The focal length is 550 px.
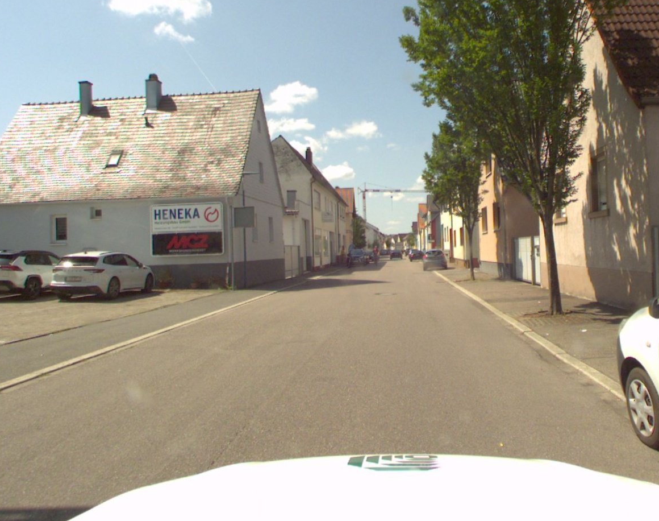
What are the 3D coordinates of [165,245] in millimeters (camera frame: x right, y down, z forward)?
(-6699, -652, 23821)

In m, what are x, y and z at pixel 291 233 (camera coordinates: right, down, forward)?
(-2.28, -1.75, 36.16)

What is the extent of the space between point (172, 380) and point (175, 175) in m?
19.1

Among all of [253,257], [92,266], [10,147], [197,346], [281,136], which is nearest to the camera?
[197,346]

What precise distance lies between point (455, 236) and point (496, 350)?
37.8 m

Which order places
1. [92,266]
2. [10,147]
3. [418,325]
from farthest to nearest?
[10,147], [92,266], [418,325]

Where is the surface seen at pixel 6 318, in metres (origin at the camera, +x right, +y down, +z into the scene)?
(-7.89, 1.41, 14.62)

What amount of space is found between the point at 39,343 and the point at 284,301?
313 inches

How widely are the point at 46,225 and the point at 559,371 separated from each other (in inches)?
934

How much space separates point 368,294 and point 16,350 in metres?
10.8

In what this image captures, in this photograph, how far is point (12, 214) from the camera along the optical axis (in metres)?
25.3

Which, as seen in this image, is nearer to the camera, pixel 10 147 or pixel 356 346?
pixel 356 346

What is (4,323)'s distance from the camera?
13.7 meters

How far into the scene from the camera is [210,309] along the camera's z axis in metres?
15.9

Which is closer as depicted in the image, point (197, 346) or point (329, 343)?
point (329, 343)

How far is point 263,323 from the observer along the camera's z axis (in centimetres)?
1209

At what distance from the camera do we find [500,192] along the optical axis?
2390 cm

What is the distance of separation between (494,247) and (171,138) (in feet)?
52.6

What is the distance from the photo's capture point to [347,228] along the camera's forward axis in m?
73.1

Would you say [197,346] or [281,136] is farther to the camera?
[281,136]

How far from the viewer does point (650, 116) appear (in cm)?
1006

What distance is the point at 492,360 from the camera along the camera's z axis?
23.7ft

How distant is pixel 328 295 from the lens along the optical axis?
18761 mm
